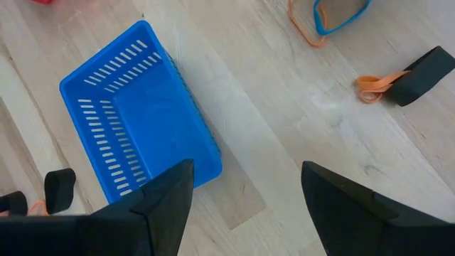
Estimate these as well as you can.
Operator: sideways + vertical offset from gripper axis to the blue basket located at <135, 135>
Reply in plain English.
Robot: The in-plane displacement from the gripper axis to the blue basket located at <135, 135> amounts to 118 millimetres to the left and 44 millimetres down.
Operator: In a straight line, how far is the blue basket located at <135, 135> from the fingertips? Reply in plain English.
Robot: The fingertips are 196 millimetres from the blue basket located at <135, 135>.
